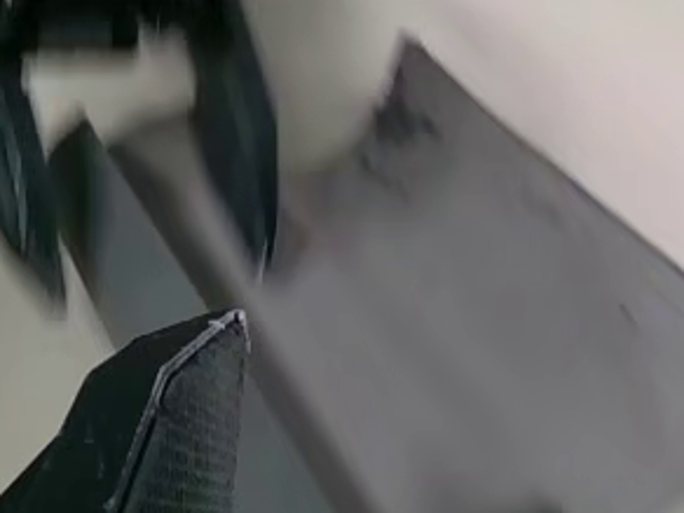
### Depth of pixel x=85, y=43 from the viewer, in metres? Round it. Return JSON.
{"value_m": 0.23}

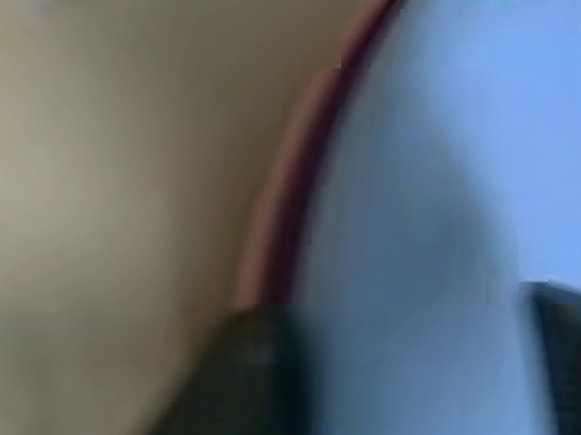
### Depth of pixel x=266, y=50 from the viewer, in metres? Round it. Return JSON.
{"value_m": 0.14}

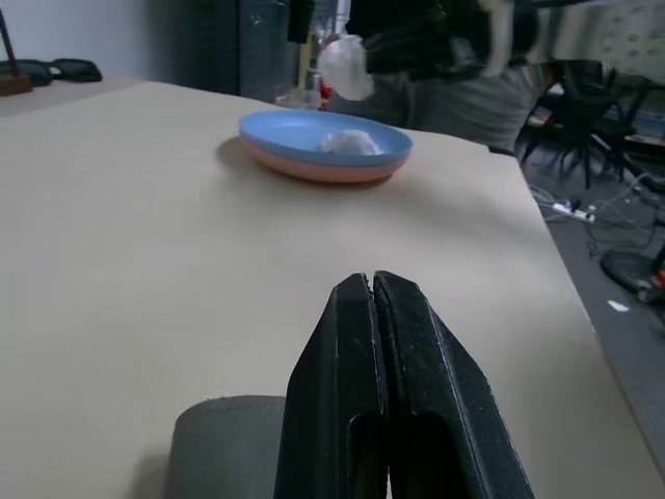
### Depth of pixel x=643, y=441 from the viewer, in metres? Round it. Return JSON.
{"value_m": 0.20}

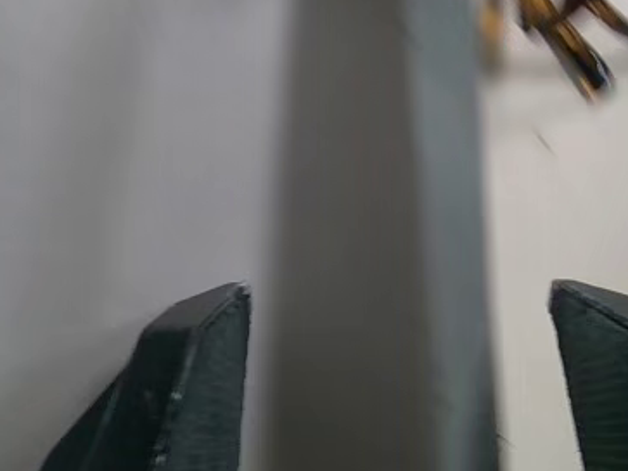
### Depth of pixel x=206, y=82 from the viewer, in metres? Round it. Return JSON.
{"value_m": 0.14}

